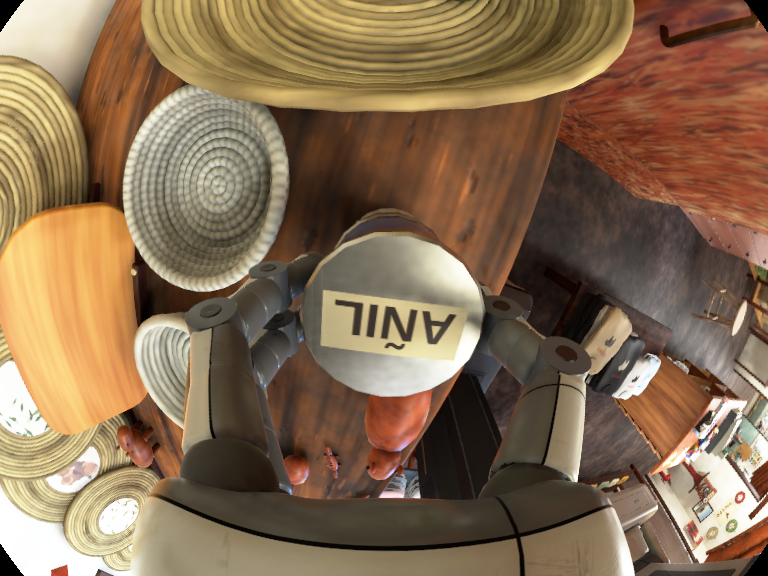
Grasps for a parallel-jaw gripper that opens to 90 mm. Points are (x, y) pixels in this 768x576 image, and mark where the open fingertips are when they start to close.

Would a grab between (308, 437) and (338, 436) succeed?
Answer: No

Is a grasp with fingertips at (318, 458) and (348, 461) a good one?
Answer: Yes

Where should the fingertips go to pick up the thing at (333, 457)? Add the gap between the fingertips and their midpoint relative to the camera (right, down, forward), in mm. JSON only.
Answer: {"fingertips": [[320, 460], [348, 459]], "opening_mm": 38, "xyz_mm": [-62, 215, 298]}

